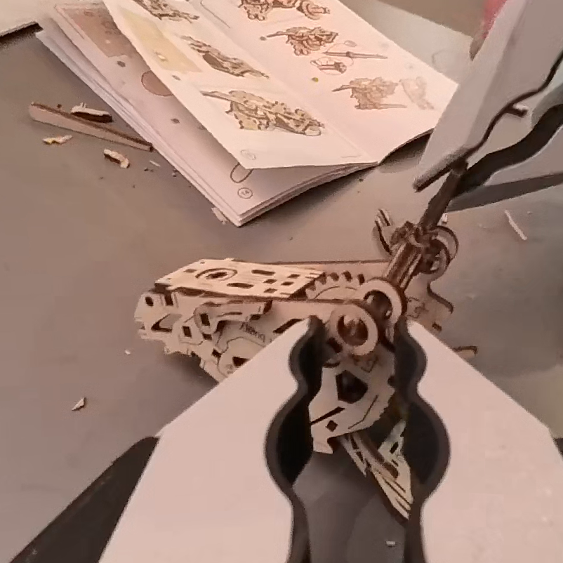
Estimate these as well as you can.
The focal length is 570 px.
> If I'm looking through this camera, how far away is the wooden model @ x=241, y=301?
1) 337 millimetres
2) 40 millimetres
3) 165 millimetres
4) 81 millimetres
3
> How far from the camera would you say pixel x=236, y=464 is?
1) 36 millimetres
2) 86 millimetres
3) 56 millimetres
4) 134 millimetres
2
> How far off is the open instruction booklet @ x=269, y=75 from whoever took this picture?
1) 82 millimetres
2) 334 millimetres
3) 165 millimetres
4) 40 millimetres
2
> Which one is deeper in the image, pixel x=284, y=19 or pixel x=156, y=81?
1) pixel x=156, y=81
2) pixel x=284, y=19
2
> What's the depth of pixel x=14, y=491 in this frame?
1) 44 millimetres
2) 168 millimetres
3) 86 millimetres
2
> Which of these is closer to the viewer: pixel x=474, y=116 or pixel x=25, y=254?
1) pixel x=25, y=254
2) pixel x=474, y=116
2
